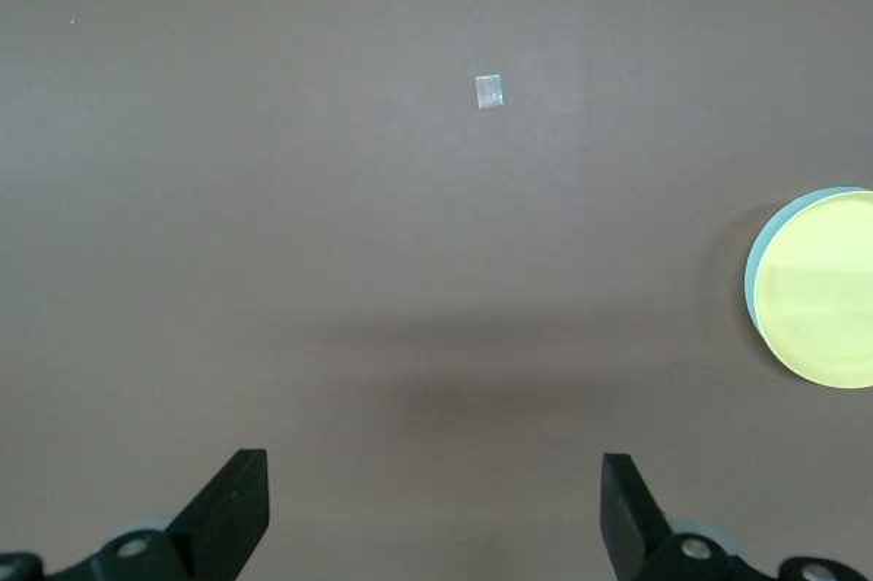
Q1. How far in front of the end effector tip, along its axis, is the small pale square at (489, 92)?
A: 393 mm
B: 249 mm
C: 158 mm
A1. A

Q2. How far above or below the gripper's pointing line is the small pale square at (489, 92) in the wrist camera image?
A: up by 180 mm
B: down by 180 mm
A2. A

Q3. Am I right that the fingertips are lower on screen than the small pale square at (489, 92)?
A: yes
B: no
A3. A

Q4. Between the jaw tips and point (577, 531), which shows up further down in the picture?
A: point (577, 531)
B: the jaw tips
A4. A

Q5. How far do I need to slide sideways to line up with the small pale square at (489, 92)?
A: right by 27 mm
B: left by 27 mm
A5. A

